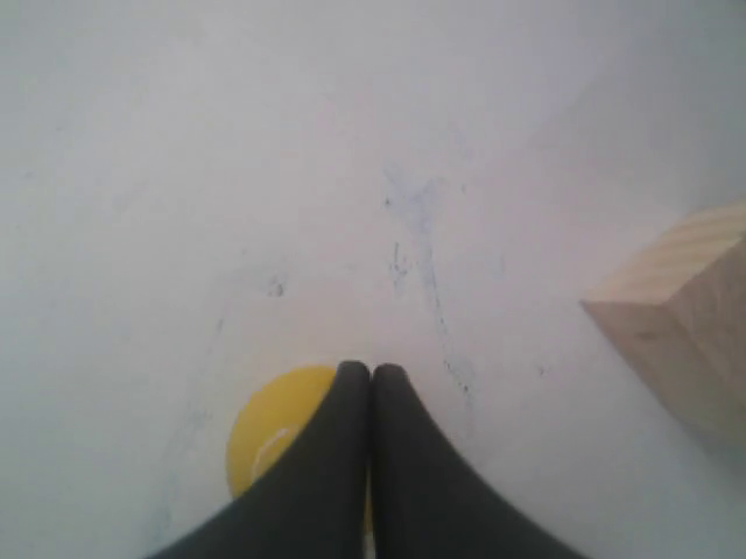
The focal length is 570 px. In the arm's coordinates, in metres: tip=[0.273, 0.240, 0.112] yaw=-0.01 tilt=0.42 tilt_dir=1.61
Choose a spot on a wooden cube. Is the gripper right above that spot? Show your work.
Wooden cube: at (671, 309)
Spot straight below the gripper: (370, 355)
Error right in the picture ≈ 0.085 m
Error up in the picture ≈ 0.022 m
Picture right, in the arm's axes = (cos(yaw), sin(yaw)) = (cos(-0.01), sin(-0.01)) = (1.000, -0.010)
Picture up, in the arm's axes = (-sin(yaw), cos(yaw)) = (0.010, 1.000)
Move = error right × picture right + error up × picture up = 0.085 × (1.000, -0.010) + 0.022 × (0.010, 1.000) = (0.085, 0.021) m
Goal = tip + move = (0.273, 0.240) + (0.085, 0.021) = (0.358, 0.261) m
Distance to move = √(0.085² + 0.021²) = 0.088 m
Lined up (within 0.02 m)? 0.088 ≥ 0.02, so no
